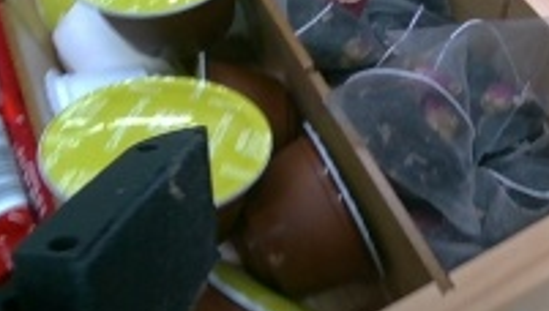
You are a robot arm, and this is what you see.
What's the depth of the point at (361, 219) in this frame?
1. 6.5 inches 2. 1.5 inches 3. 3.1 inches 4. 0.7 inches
1. 6.5 inches
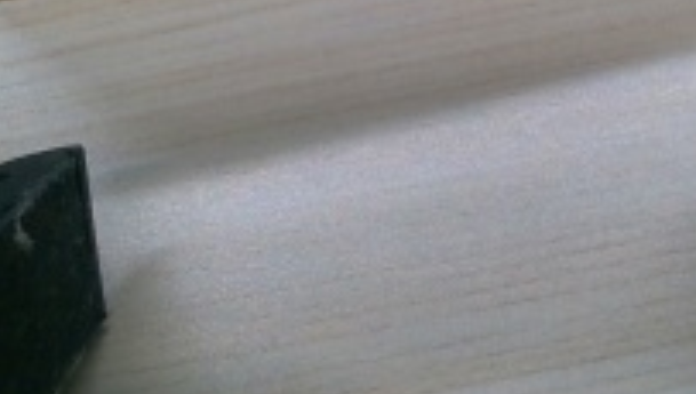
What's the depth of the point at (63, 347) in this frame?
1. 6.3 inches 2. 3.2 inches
2. 3.2 inches
